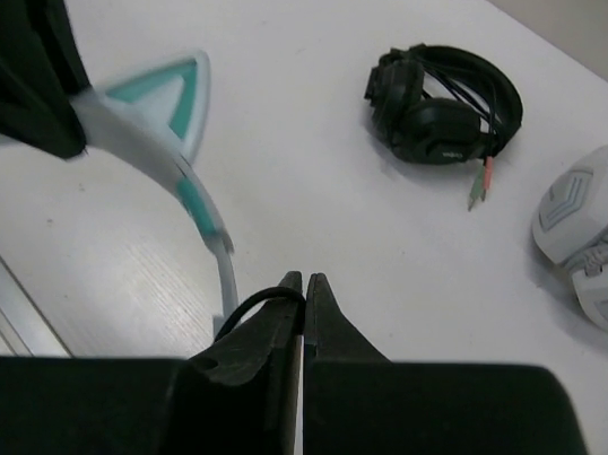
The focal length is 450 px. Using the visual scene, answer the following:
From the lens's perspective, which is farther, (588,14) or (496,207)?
(588,14)

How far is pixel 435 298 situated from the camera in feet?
1.29

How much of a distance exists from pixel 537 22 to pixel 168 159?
642 mm

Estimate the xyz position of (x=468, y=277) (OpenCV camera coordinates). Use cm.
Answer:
(15.4, 4.7, 41.0)

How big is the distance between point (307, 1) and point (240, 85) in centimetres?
18.5

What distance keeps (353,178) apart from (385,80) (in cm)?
10.3

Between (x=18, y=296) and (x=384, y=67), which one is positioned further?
(x=384, y=67)

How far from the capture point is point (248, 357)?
0.257 feet

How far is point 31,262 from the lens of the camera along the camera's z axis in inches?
14.58

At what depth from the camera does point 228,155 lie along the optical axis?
44.6 cm

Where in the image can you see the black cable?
(241,306)

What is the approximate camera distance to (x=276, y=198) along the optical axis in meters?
0.43

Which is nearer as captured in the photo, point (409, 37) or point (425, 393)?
point (425, 393)

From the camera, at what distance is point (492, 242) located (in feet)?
1.42

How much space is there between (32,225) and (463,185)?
0.41 metres

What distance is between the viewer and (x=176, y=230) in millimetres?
399

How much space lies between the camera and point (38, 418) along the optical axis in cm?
3.2

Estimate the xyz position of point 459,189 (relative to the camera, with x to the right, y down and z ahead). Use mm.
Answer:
(164, -40, 460)
